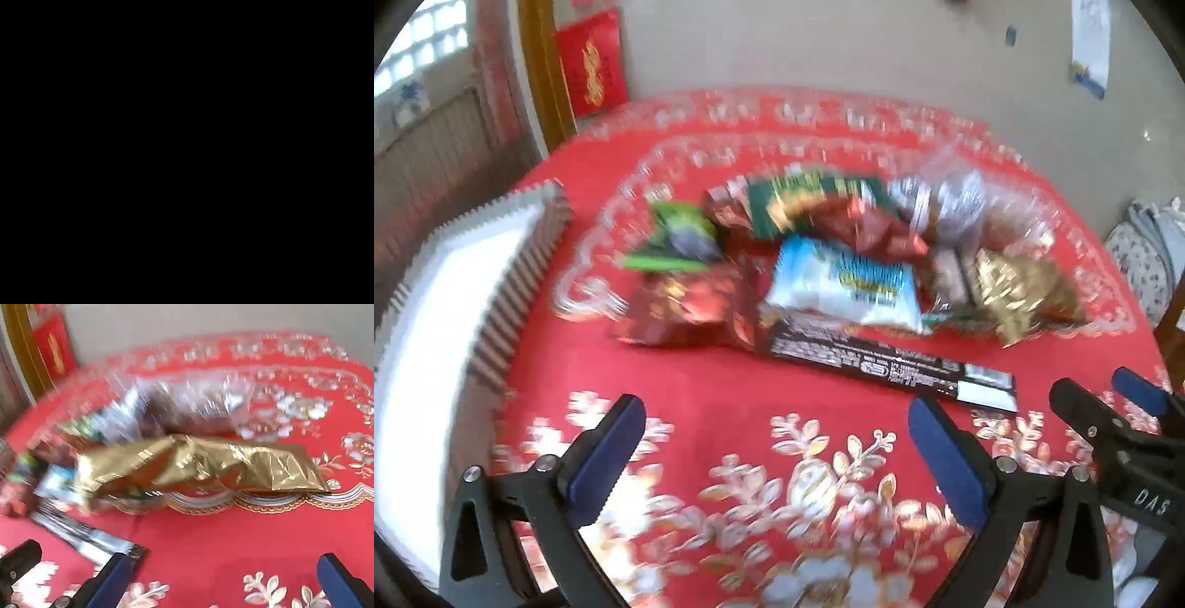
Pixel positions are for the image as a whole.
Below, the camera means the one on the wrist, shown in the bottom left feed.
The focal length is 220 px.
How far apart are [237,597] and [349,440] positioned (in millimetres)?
178

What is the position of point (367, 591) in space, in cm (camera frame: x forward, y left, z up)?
(5.2, -6.9, -5.1)

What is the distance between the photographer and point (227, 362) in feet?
1.220

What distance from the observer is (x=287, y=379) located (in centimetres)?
28.7

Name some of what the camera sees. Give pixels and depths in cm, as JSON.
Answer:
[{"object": "gold bag", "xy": [226, 466], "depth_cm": 13.8}]

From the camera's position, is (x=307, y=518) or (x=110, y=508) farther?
(x=110, y=508)

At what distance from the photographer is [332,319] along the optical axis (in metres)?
0.460

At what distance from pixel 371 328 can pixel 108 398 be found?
29.47 inches

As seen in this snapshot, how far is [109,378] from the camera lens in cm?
46.1

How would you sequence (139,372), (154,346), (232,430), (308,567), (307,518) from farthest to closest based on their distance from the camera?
(154,346) > (139,372) > (232,430) > (307,518) > (308,567)

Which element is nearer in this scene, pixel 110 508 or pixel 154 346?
pixel 110 508

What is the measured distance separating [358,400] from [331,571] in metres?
0.252

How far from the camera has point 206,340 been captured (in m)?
0.544

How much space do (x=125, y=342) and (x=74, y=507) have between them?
2.047 ft

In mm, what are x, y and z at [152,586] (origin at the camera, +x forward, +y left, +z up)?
(120, 25, -80)

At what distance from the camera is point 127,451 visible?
0.135 m

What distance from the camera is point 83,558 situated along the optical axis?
0.480 ft

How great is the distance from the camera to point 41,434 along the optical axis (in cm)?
34.4
